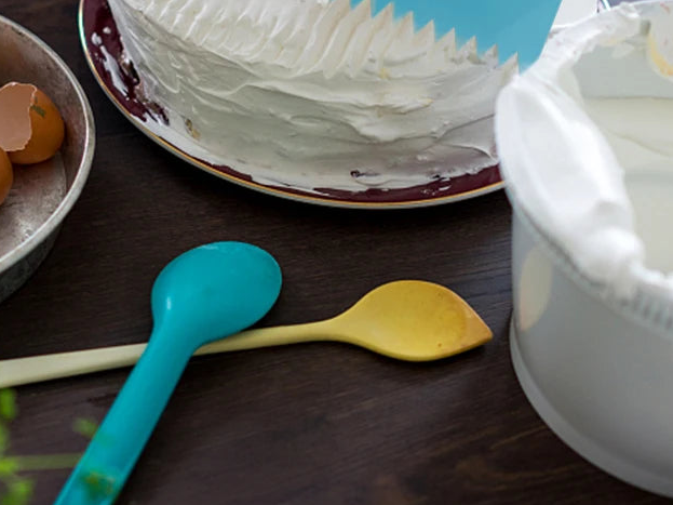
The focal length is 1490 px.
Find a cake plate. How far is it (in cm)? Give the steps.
Position in the image: (191, 153)
Edge pixels: (84, 52), (489, 191)
Size in pixels = √((489 − 84)² + (191 − 52)²) = 428 px
Actual size ≈ 21.6 cm
Distance from the camera = focal length × actual size / size in pixels = 1490 × 21.6 / 428 = 75.2 cm
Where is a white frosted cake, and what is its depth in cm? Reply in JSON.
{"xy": [283, 34], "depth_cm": 71.5}
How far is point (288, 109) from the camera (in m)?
0.713
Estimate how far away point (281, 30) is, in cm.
71.5
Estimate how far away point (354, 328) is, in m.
0.660
